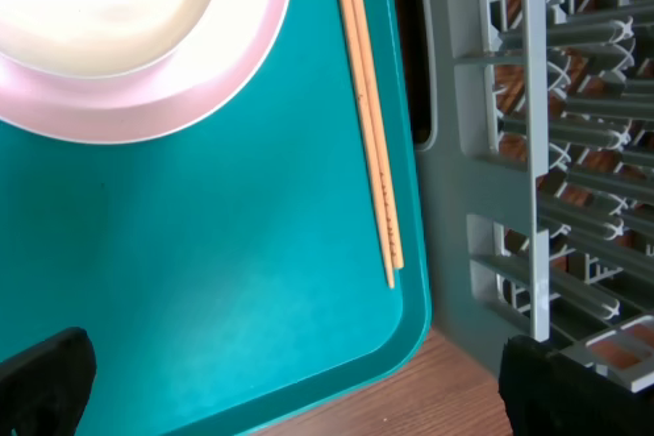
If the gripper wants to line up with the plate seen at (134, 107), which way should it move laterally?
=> Left.
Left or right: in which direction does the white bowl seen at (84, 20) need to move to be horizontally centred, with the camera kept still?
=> Right.
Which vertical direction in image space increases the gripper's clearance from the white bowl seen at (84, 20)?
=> Down.
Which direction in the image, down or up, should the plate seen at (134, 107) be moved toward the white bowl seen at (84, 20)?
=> Up.
